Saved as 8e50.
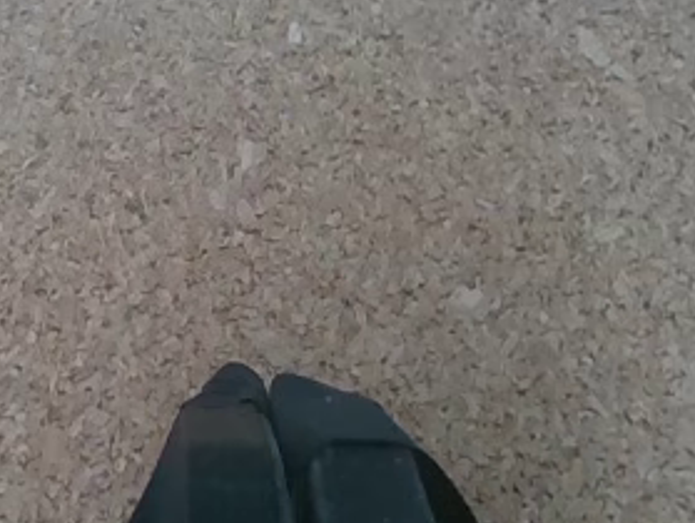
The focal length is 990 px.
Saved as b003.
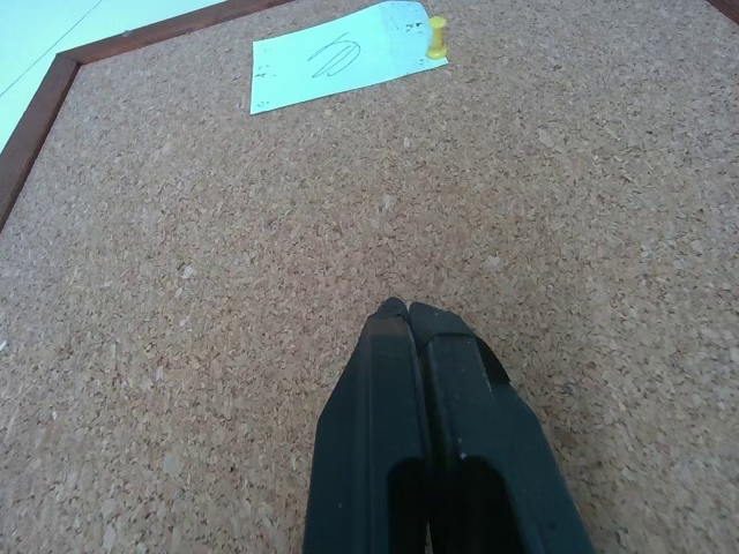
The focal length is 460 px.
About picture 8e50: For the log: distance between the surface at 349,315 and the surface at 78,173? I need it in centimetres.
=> 4.3 centimeters
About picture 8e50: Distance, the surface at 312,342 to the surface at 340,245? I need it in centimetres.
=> 1.4 centimeters
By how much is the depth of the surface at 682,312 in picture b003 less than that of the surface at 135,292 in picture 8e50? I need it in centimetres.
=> 2.3 centimeters
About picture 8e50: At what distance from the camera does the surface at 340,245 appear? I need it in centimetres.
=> 12.0 centimeters
